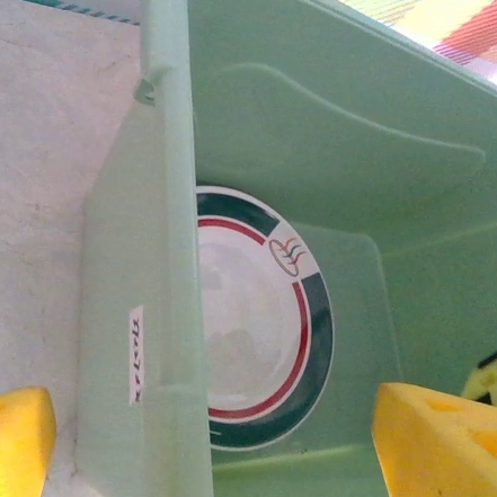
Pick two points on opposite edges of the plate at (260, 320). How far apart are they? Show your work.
Actual size: about 16.8 cm
Edges: (260, 201), (275, 440)
Apparent size = sqrt((275 - 260)^2 + (440 - 201)^2) = 239 px
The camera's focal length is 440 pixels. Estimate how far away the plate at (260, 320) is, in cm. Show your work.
Distance = focal length * actual size / apparent size = 440 * 16.8 / 239 = 30.9 cm
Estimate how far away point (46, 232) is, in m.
0.302
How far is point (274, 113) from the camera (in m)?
0.270
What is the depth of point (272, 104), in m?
0.263
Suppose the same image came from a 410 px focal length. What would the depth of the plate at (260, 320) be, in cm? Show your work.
Distance = focal length * actual size / apparent size = 410 * 16.8 / 239 = 28.8 cm
